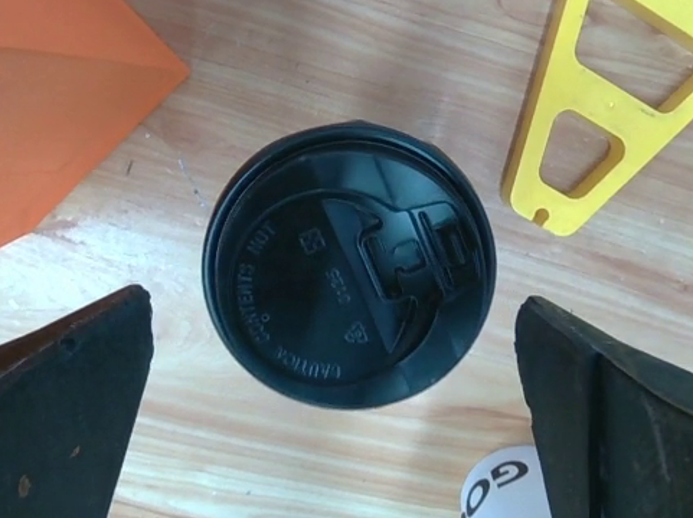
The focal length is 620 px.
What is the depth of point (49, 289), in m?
0.296
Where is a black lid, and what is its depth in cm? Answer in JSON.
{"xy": [347, 255], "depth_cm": 17.6}
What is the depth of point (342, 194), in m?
0.172
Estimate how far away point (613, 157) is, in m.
0.286
